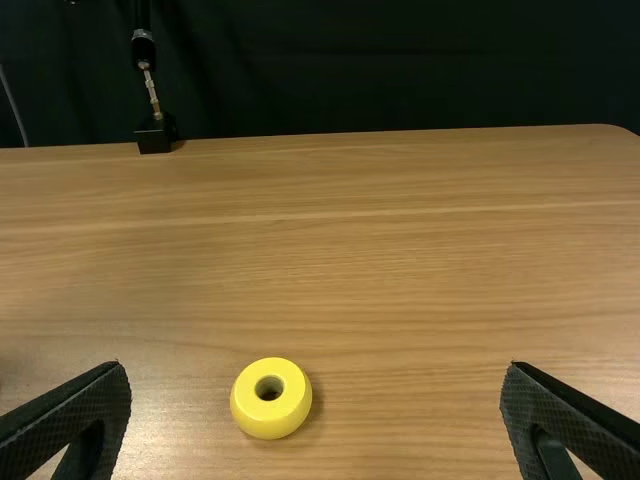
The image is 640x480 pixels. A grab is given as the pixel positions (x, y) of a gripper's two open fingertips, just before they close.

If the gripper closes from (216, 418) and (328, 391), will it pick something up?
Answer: Yes

